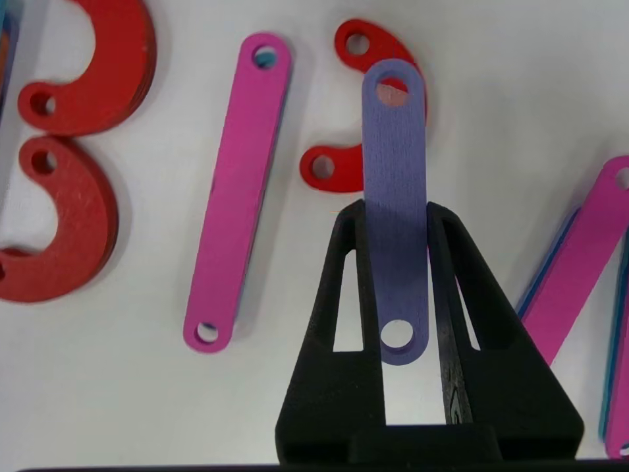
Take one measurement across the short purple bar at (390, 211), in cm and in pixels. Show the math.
Physical size ≈ 1.8 cm
Endpoints: (365, 212), (426, 211)
Size in pixels = √((426 - 365)² + (212 - 211)²) = 61 px
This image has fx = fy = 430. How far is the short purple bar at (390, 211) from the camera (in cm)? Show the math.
Depth = focal length × physical size / size in pixels = 430 × 1.8 / 61 = 12.7 cm
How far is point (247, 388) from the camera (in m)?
0.188
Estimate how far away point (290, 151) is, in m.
0.176
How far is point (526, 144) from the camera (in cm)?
17.8
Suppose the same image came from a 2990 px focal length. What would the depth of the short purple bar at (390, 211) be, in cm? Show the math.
Depth = focal length × physical size / size in pixels = 2990 × 1.8 / 61 = 88.2 cm
